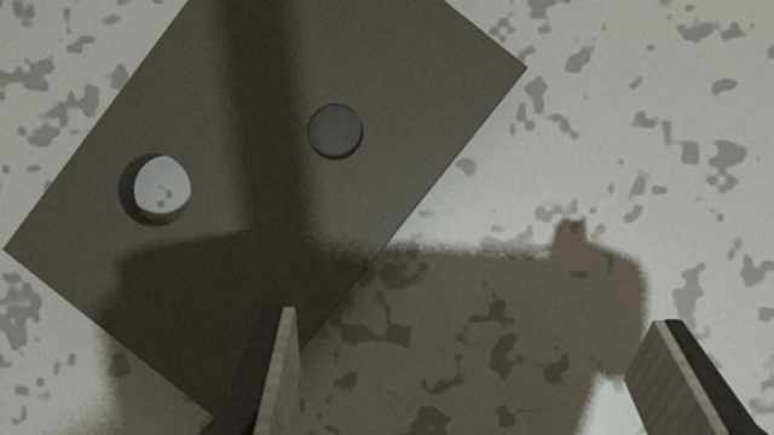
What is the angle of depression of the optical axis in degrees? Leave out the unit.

87

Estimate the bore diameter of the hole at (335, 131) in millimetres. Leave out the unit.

15

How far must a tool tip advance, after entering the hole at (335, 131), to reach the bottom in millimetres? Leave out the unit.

4

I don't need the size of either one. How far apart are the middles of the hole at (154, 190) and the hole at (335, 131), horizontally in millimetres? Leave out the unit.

50

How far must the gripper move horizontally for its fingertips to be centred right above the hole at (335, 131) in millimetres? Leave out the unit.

56

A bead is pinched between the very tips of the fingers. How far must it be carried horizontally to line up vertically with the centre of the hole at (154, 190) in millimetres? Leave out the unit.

85

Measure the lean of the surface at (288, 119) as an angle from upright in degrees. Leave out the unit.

90

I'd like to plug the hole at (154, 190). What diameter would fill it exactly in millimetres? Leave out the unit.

20

